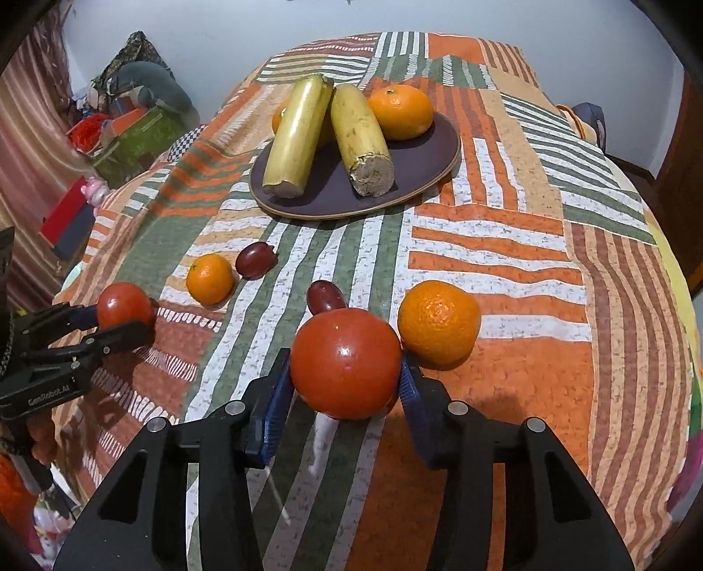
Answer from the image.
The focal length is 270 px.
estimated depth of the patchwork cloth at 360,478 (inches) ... 3.5
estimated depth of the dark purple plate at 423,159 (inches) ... 7.6
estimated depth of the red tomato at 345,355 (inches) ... 3.6
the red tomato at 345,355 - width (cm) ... 4.2
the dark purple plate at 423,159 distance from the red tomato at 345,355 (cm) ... 17.5
